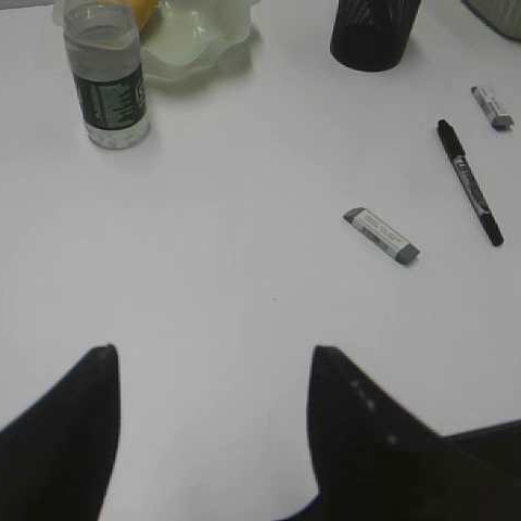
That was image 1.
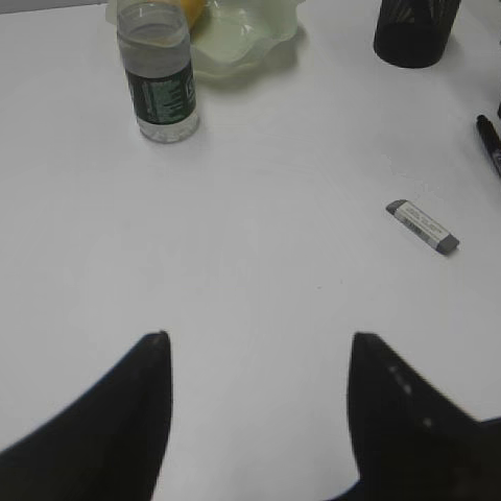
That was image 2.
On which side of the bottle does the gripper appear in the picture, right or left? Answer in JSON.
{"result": "right"}

